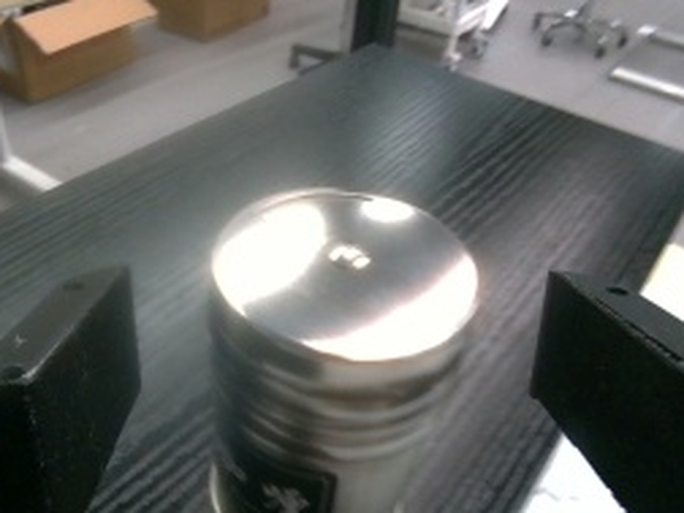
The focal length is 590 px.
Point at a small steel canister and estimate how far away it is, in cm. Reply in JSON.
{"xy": [343, 305], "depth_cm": 8.0}
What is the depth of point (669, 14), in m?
3.271
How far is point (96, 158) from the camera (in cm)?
189.2
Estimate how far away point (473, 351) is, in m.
0.184
